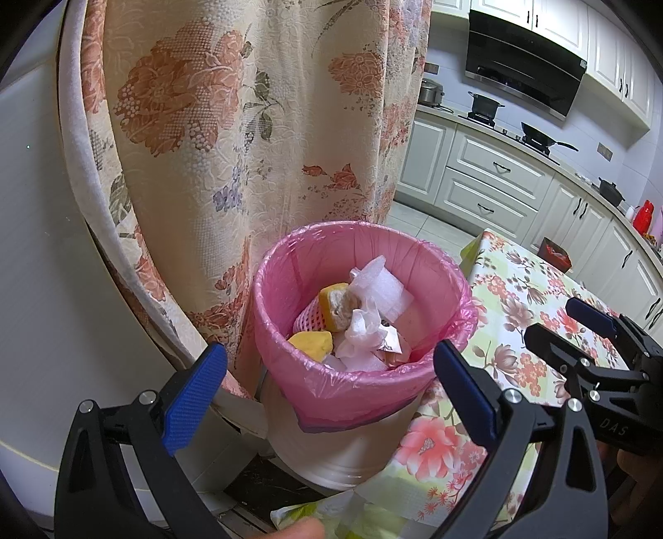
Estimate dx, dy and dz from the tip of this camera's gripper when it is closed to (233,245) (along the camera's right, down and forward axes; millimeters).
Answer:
(-80, -58, 72)

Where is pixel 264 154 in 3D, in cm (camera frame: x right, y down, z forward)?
(-6.7, -12.2, 23.7)

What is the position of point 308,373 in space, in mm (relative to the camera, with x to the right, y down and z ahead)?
(-16, 77, 186)

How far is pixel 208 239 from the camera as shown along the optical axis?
6.75 inches

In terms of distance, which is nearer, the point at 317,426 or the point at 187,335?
the point at 187,335

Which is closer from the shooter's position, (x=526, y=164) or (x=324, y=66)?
(x=324, y=66)

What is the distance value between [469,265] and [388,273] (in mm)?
335

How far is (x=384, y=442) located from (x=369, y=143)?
0.427 meters

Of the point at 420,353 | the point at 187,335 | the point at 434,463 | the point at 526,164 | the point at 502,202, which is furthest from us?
the point at 502,202

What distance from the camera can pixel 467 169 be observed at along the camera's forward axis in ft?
4.658

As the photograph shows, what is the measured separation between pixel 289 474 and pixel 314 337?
606mm

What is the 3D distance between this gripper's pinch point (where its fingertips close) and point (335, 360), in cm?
20.6

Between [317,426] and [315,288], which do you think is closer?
[317,426]

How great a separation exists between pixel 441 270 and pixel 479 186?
1533 mm

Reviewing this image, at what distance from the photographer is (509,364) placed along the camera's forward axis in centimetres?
27.6

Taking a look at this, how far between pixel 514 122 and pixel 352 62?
6.751ft

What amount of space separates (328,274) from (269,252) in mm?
127

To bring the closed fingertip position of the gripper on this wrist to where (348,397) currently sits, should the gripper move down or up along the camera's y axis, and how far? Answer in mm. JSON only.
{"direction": "down", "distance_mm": 62}

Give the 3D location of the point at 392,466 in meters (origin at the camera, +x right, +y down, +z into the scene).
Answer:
(0.061, 0.190, 0.192)

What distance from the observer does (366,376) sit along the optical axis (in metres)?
0.185

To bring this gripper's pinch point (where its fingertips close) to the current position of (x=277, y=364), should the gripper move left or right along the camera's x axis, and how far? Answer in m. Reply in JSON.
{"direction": "left", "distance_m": 0.044}

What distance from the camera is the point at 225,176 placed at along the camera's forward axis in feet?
0.536

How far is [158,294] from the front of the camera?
141mm

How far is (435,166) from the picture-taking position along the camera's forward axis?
5.052 ft

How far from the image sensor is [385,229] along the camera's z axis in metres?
0.346

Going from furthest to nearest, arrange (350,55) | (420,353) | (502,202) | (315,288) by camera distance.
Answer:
1. (502,202)
2. (315,288)
3. (420,353)
4. (350,55)

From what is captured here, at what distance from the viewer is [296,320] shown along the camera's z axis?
1.295ft
